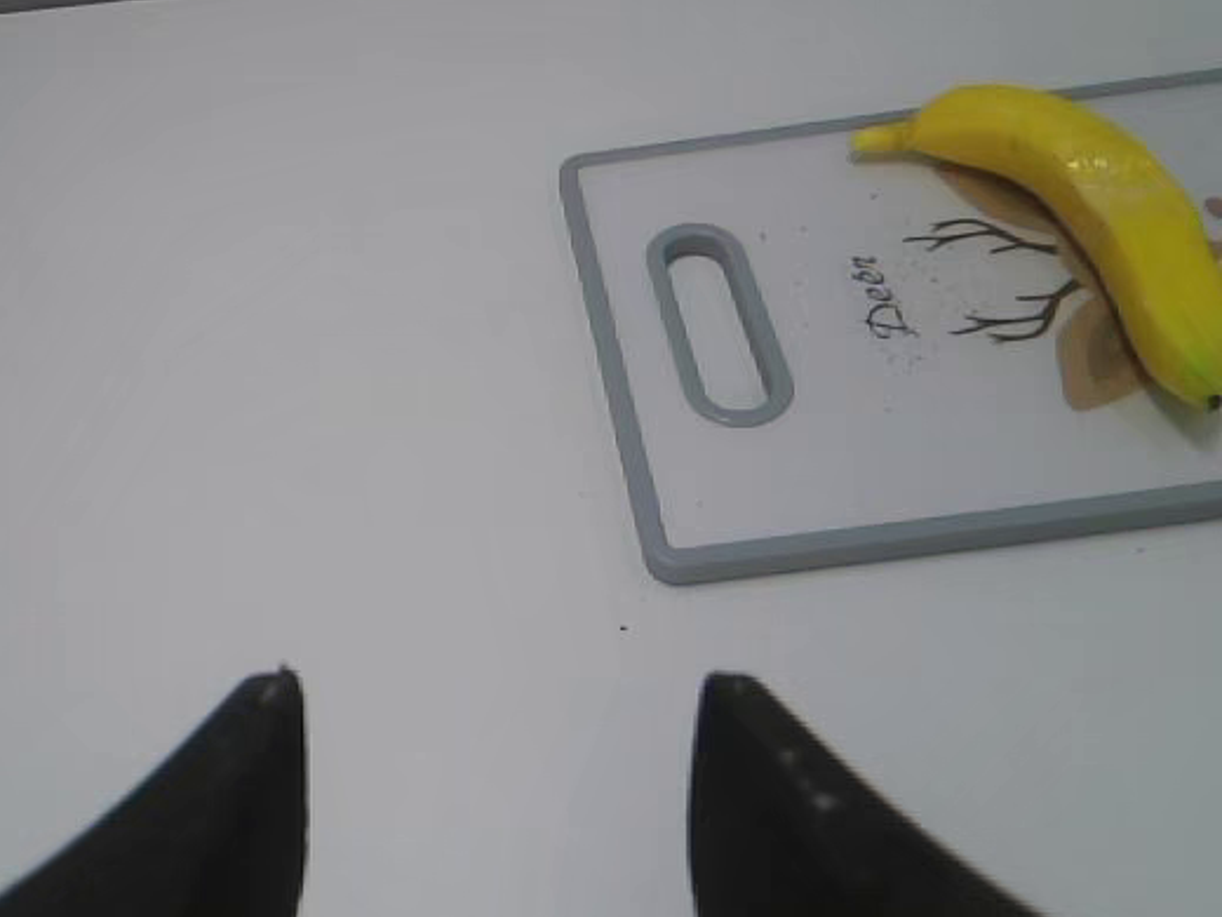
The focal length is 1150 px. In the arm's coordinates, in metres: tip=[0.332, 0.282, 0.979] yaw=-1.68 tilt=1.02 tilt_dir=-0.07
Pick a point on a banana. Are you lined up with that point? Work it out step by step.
Banana: pixel (1136, 224)
Where the gripper would land if lowered vertically: below the image
Gap right in the image ~ 0.225 m
Gap up in the image ~ 0.281 m
Image right, in the arm's axes = (cos(yaw), sin(yaw)) = (cos(-1.68), sin(-1.68)) = (-0.109, -0.994)
Image up, in the arm's axes = (-sin(yaw), cos(yaw)) = (0.994, -0.109)
Move = gap right * image right + gap up * image up = 0.225 * (-0.109, -0.994) + 0.281 * (0.994, -0.109) = (0.255, -0.254) m
Goal = tip + move = (0.332, 0.282) + (0.255, -0.254) = (0.587, 0.028) m
Length of the move = sqrt(0.255**2 + (-0.254)**2) = 0.360 m
Lined up (within 0.02 m)? 0.360 >= 0.02, so no
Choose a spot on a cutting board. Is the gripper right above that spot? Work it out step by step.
Cutting board: pixel (842, 384)
Where the gripper would land if lowered vertically: below the image
Gap right in the image ~ 0.118 m
Gap up in the image ~ 0.237 m
Image right, in the arm's axes = (cos(yaw), sin(yaw)) = (cos(-1.68), sin(-1.68)) = (-0.109, -0.994)
Image up, in the arm's axes = (-sin(yaw), cos(yaw)) = (0.994, -0.109)
Move = gap right * image right + gap up * image up = 0.118 * (-0.109, -0.994) + 0.237 * (0.994, -0.109) = (0.223, -0.143) m
Goal = tip + move = (0.332, 0.282) + (0.223, -0.143) = (0.555, 0.139) m
Length of the move = sqrt(0.223**2 + (-0.143)**2) = 0.265 m
Lined up (within 0.02 m)? 0.265 >= 0.02, so no
